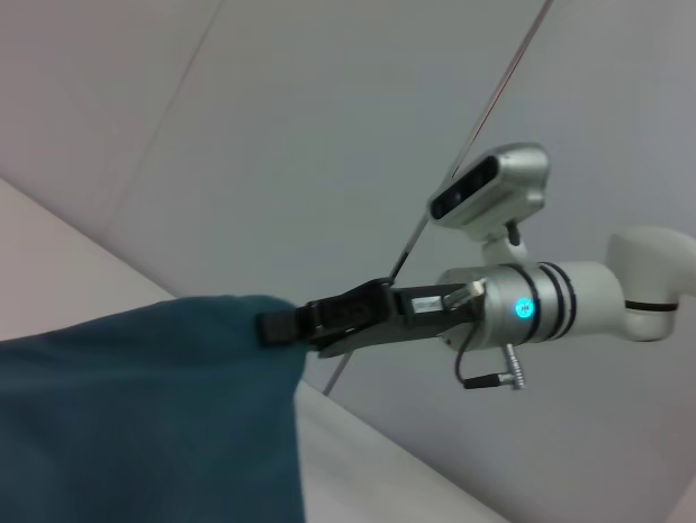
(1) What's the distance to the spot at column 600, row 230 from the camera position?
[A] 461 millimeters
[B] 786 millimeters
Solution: [B] 786 millimeters
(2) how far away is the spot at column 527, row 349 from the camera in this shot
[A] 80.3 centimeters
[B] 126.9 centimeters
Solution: [A] 80.3 centimeters
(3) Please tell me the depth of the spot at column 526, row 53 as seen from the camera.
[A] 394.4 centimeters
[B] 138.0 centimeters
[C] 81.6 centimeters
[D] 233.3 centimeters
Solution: [C] 81.6 centimeters
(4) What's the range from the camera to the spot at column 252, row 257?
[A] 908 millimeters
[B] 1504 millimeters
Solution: [A] 908 millimeters
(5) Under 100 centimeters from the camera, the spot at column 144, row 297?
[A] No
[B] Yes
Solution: [B] Yes
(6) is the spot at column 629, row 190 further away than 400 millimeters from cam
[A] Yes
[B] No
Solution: [A] Yes
